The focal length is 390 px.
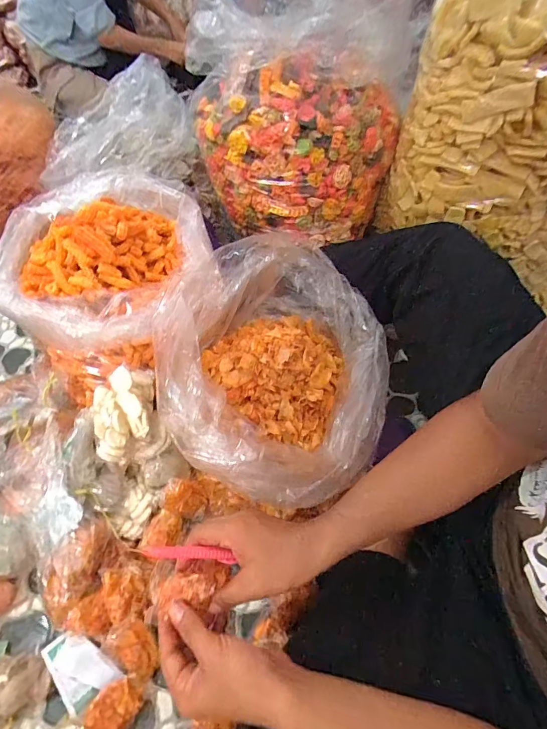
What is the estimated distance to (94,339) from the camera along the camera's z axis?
570 mm

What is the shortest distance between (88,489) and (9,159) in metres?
0.72

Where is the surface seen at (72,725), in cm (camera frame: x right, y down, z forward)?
(-25.1, 45.2, 48.7)

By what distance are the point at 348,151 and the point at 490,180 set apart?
24.3cm

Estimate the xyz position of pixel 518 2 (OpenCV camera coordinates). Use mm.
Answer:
(296, -437, 471)

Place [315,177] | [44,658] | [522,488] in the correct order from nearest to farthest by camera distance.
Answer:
[522,488] < [44,658] < [315,177]

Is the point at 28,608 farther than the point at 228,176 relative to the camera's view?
No

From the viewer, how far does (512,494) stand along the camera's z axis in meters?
0.45

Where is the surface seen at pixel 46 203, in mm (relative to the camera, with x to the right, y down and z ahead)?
(-411, -291, 706)

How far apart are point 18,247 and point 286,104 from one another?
1.673 ft

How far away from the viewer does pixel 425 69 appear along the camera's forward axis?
611 millimetres

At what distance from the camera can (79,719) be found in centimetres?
48.2

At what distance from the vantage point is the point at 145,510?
1.971ft

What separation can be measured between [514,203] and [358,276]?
276mm

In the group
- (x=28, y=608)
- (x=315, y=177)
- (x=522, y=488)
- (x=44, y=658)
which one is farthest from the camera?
(x=315, y=177)

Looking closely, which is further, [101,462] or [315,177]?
[315,177]

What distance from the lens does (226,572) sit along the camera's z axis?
0.42 m

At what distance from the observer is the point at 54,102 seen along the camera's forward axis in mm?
1360

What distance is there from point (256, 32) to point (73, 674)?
88.7cm

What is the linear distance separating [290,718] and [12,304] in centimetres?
61.3

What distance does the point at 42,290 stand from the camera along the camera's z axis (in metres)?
0.60

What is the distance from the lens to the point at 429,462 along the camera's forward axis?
0.41 m

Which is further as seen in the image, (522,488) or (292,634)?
(292,634)
